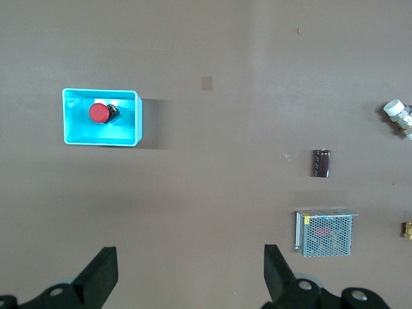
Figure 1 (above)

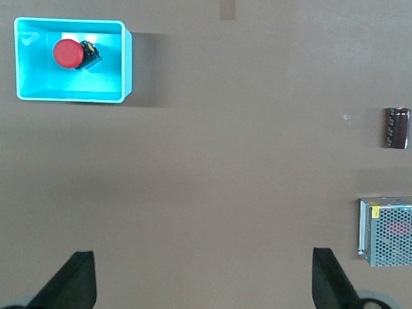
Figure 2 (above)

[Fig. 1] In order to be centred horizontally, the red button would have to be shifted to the right.
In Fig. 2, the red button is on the left.
